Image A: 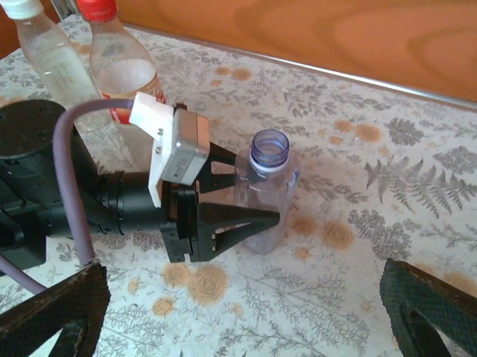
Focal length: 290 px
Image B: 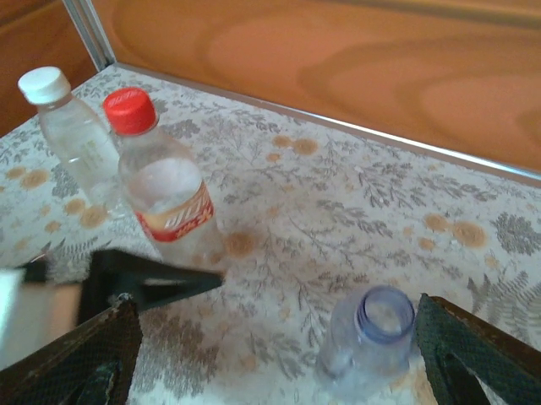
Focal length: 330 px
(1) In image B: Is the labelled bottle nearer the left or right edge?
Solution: Right
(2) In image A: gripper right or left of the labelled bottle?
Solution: Right
